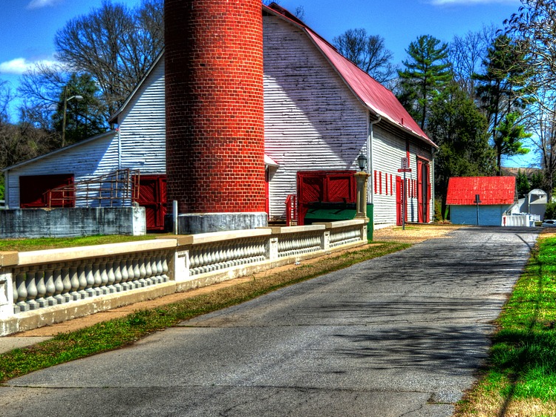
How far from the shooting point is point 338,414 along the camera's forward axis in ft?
18.2

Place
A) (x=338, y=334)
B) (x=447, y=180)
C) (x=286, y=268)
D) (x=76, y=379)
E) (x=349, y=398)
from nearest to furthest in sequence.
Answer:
(x=349, y=398) < (x=76, y=379) < (x=338, y=334) < (x=286, y=268) < (x=447, y=180)

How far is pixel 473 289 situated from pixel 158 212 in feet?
77.2

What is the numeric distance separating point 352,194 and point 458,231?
4830 millimetres

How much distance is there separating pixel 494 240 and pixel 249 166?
28.9 ft

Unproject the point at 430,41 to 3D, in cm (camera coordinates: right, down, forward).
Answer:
(1320, -1450, 6732)

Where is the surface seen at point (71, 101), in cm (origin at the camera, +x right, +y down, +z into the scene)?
(-1647, -863, 6501)

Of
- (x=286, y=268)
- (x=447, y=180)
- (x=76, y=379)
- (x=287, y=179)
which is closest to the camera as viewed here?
(x=76, y=379)

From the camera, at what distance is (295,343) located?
8.44 meters

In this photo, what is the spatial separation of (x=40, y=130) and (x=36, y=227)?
40.3 meters

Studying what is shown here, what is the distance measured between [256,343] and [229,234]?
725cm

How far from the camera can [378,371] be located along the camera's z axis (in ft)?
22.7

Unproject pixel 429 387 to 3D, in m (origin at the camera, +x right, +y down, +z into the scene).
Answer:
(1.21, 1.44, 6.25)

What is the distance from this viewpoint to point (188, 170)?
83.5 ft

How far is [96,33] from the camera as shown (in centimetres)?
6089

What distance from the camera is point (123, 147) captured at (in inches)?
1418

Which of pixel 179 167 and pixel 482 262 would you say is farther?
pixel 179 167

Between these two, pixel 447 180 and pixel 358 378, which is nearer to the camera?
pixel 358 378

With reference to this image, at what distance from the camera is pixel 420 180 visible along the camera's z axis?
46742 millimetres

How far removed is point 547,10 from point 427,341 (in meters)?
8.30

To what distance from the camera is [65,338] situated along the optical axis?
9.16 metres

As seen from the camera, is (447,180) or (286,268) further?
(447,180)

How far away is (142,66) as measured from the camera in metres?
60.0
